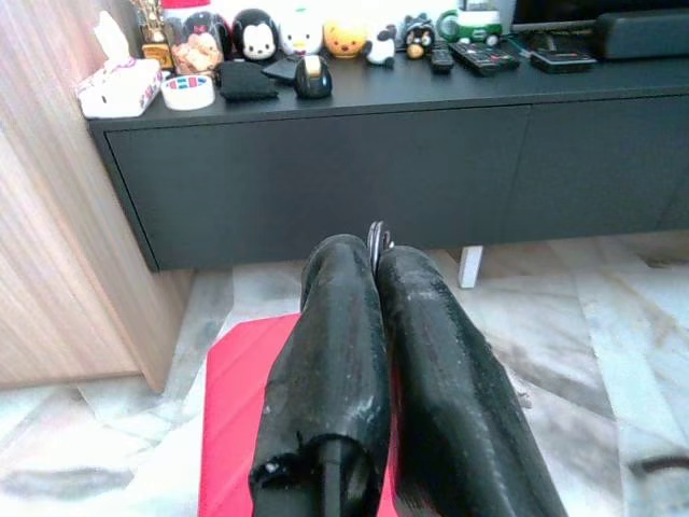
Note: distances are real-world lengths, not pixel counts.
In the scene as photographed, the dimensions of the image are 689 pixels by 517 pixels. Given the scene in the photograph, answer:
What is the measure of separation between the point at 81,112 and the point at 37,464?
26.47 inches

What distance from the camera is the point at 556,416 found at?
2.862 feet

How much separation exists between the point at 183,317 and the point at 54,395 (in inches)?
12.31

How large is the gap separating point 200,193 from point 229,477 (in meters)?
0.560

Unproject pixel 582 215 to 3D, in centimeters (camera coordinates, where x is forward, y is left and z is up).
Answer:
(92.7, -52.6, 6.8)

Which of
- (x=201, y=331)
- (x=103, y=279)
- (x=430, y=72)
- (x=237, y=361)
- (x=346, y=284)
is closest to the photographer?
(x=346, y=284)

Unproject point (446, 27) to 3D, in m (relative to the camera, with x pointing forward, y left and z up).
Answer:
(1.028, -0.255, 0.523)

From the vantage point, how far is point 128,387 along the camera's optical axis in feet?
3.153

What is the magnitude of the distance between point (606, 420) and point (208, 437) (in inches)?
32.16

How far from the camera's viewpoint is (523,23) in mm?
935

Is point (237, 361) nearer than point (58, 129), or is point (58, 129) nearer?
point (237, 361)

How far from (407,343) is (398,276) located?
0.056 ft

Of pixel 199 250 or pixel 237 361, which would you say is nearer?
pixel 237 361

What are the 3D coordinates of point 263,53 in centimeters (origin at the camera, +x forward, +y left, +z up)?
(94.8, 16.5, 42.4)

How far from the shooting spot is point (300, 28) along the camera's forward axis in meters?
0.932

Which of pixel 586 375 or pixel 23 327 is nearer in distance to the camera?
pixel 23 327

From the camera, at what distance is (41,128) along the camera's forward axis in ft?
2.017

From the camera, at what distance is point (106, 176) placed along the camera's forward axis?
78.2 cm

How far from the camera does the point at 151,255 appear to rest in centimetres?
89.9

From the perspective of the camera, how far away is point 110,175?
0.781 metres

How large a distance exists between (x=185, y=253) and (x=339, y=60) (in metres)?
0.532

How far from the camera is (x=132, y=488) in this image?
0.798 metres

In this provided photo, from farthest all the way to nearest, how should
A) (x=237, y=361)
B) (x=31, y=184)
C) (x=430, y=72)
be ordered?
(x=430, y=72), (x=31, y=184), (x=237, y=361)
